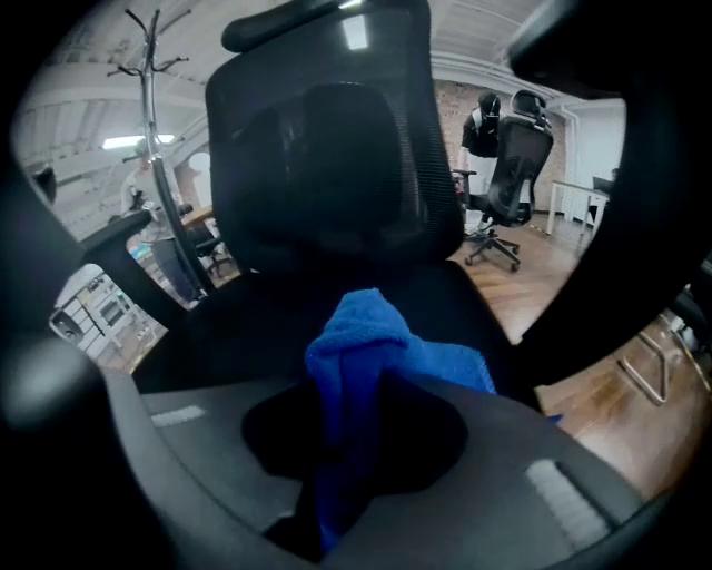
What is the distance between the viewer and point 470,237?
132.6cm

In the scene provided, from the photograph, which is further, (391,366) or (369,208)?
(369,208)

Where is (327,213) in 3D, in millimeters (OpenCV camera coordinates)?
(-45, -103, 239)

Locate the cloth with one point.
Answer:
(367, 345)

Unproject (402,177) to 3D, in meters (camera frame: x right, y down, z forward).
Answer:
(0.060, -0.140, 0.200)

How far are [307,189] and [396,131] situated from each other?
146 millimetres

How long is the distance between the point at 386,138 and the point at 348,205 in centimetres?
10.4

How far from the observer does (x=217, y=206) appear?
0.259 meters

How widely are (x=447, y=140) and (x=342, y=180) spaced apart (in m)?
2.763

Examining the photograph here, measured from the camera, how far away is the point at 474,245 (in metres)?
1.305

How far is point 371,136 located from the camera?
0.579 ft

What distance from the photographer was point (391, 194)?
0.214 metres

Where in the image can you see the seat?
(256, 323)

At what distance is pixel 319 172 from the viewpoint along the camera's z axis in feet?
0.684

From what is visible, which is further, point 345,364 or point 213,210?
point 213,210

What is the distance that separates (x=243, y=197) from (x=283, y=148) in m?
0.113

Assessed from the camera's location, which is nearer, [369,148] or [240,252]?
[369,148]

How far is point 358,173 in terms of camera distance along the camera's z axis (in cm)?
20.3

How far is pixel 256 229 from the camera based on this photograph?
271mm
